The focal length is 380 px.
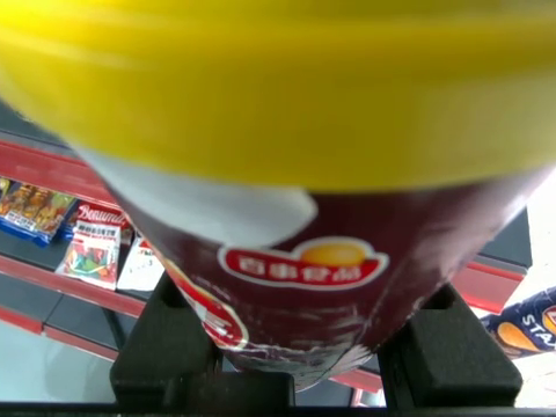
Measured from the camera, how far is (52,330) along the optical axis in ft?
3.486

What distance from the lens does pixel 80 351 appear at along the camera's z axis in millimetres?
1070

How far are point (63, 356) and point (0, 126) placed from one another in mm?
931

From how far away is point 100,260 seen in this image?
714mm

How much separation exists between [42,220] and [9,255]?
9.2cm

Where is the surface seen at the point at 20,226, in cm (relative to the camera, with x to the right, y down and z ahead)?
(-52.0, 3.6, 74.2)

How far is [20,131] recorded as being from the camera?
0.357 meters

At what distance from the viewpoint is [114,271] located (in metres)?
0.707

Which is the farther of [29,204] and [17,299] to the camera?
[17,299]

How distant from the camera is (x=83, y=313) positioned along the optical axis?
3.531 ft

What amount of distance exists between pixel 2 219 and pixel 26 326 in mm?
488

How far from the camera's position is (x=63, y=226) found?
0.761 meters

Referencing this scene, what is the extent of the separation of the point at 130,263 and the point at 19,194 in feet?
1.024

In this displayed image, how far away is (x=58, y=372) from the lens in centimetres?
104.5

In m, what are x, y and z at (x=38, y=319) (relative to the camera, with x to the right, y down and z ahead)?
(-0.690, 0.319, 1.064)

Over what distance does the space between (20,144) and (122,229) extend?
0.399 meters

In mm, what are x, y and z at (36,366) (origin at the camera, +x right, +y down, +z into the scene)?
(-689, 451, 1051)

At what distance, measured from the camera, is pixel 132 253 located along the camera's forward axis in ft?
2.334

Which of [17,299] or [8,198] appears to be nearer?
[8,198]

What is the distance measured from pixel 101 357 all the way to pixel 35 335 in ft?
0.726
